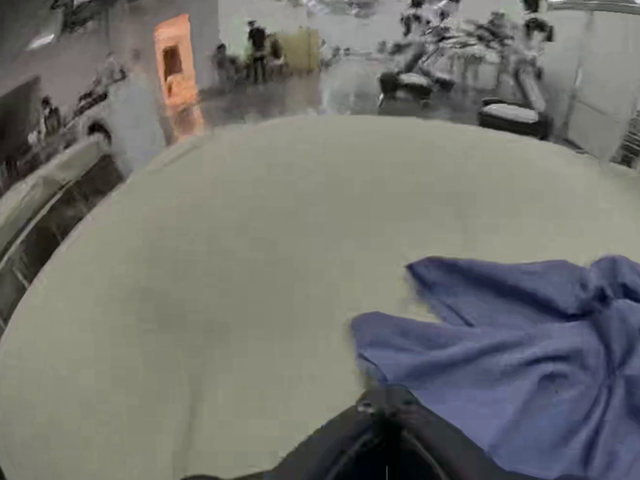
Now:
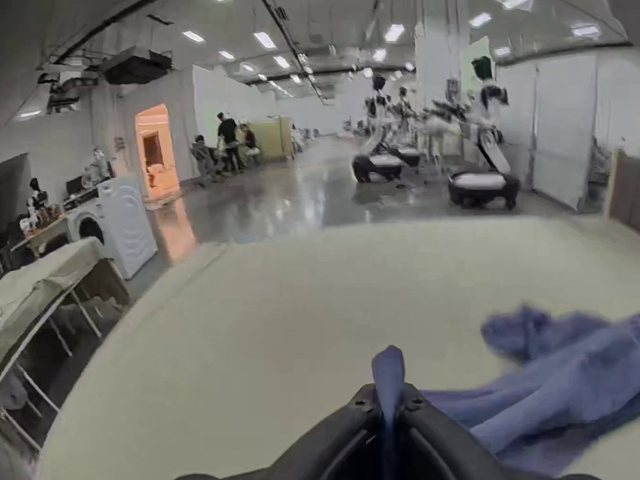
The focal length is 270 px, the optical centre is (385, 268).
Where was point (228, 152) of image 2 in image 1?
[252, 61]
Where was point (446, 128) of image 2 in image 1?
[484, 55]
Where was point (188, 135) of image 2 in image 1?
[210, 45]
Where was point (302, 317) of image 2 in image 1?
[288, 179]
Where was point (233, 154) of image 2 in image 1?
[258, 64]
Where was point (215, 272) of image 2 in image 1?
[209, 146]
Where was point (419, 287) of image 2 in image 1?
[432, 167]
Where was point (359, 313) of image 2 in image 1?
[355, 178]
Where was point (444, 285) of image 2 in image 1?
[461, 170]
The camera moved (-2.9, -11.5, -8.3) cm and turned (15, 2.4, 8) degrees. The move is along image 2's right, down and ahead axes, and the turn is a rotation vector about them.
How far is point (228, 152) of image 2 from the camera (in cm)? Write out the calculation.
In image 1: (252, 61)
Lens distortion: too large to triangulate
Depth ≈ 516.7 cm
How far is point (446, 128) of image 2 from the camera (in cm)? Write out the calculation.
In image 1: (484, 55)
Lens distortion: too large to triangulate
Depth ≈ 339.1 cm
